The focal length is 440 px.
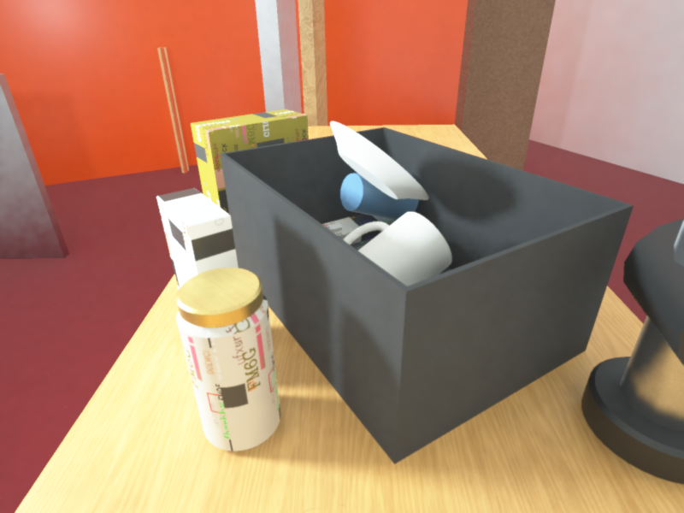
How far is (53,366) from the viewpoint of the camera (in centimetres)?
166.1

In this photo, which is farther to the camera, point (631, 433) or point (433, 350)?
point (631, 433)

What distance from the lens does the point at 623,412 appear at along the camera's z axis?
1.179 ft

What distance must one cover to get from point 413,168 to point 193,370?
0.432 metres

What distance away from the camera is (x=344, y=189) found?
0.606m

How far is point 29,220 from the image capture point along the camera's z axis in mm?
2295

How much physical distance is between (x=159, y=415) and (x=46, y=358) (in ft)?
5.375

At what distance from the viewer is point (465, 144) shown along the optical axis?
122.7 cm

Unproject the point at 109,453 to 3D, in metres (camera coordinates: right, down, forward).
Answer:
(-0.199, 0.168, 0.373)

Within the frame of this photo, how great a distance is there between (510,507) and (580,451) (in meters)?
0.089

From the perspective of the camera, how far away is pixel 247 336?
318 millimetres

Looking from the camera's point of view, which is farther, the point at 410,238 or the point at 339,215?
the point at 339,215

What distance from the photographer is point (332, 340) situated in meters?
0.405

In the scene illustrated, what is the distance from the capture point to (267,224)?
18.77 inches

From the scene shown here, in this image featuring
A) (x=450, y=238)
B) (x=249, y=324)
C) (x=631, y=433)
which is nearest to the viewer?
(x=249, y=324)

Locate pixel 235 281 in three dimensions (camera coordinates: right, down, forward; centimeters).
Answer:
(-8.1, 1.9, 33.5)

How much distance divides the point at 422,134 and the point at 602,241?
3.293 ft

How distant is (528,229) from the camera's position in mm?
493

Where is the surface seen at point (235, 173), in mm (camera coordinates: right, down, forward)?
(-128, -101, 528)

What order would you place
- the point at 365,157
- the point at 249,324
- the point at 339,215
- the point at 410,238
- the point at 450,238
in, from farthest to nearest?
the point at 339,215 > the point at 450,238 > the point at 365,157 > the point at 410,238 > the point at 249,324

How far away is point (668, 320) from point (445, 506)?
0.680 ft

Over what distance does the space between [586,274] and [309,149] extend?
0.388 m

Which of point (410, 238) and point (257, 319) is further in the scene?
point (410, 238)
